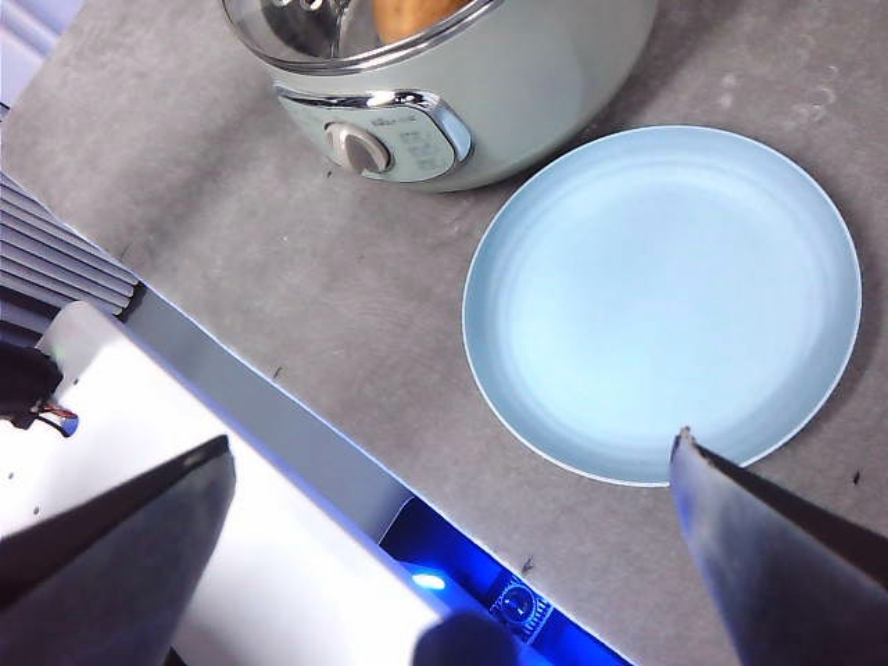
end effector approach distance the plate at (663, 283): 22 centimetres
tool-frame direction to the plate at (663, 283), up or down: down
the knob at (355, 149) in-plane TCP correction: 5 centimetres left, 4 centimetres up
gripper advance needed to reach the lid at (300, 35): 30 centimetres
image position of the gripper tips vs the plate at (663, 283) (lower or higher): lower
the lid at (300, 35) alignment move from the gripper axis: 9 centimetres left, 10 centimetres up
